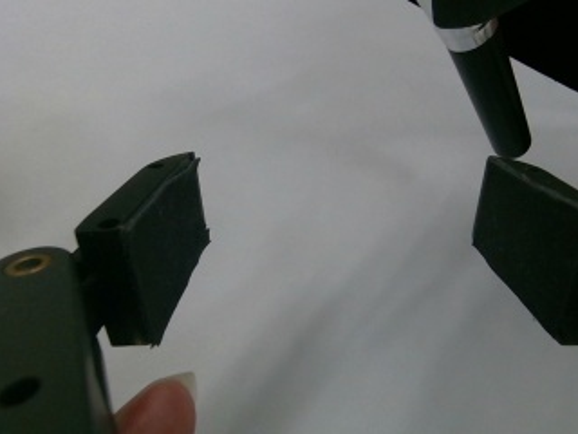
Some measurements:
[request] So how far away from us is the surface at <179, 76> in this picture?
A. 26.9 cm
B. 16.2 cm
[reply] A.
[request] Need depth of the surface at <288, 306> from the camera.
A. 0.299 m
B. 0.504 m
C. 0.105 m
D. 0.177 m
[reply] D.
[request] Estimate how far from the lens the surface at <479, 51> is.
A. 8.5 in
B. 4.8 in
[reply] B.
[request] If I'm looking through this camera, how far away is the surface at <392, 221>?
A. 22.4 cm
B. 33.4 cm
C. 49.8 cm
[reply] A.
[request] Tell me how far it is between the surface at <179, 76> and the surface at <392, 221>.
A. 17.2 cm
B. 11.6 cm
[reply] A.
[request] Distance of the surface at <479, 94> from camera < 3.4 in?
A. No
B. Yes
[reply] A.
